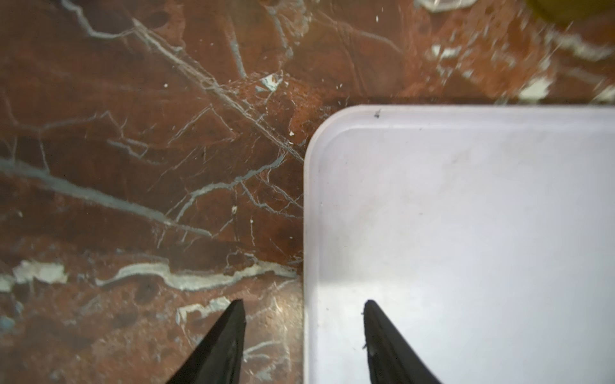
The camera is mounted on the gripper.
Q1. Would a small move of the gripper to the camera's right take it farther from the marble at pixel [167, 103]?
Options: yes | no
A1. yes

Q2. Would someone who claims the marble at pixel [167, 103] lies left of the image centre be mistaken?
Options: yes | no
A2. no

